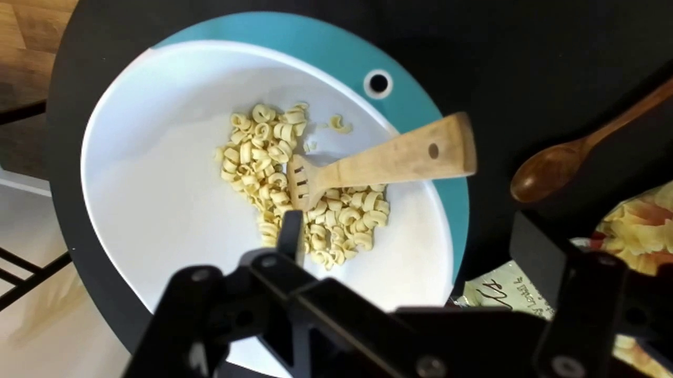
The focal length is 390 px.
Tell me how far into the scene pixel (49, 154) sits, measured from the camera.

Its depth is about 530 millimeters.

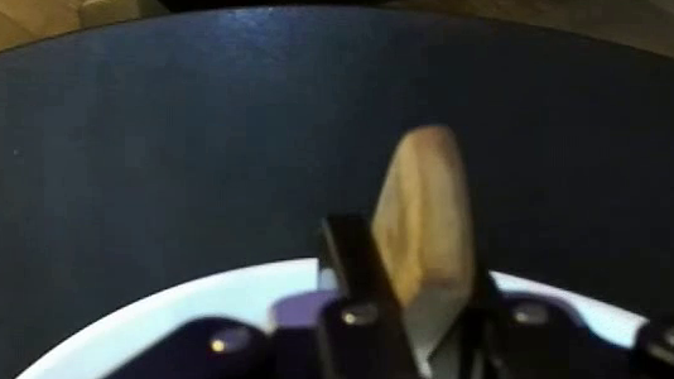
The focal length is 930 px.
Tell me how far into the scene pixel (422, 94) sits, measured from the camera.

Its depth is about 419 millimeters.

